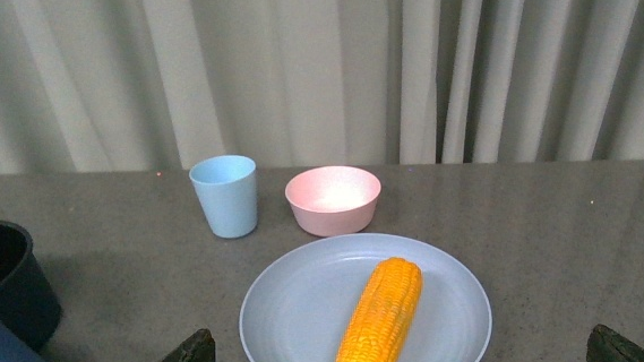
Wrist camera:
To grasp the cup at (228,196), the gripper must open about 64 mm.
